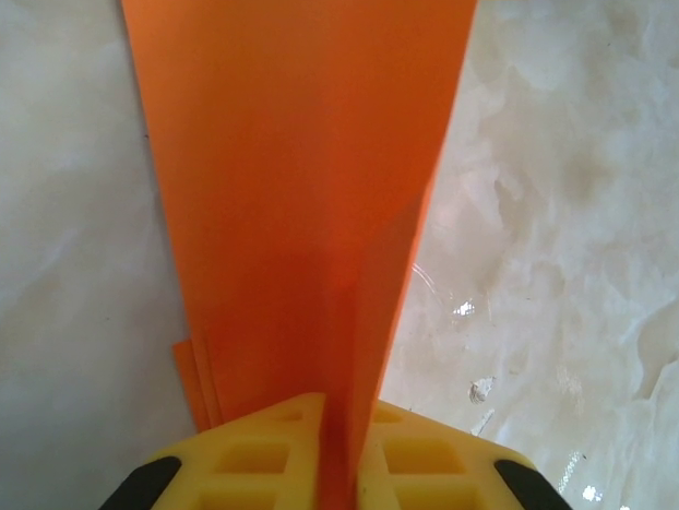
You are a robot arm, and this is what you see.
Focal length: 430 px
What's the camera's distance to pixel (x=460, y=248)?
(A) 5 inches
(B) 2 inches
A
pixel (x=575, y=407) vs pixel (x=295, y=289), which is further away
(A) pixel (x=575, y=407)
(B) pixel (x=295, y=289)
A
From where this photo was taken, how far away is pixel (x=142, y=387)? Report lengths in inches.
3 inches.
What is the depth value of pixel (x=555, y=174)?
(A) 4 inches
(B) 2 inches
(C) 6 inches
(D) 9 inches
C
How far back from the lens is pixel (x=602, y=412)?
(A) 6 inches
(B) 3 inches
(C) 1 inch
A
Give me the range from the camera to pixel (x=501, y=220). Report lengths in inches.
5 inches.
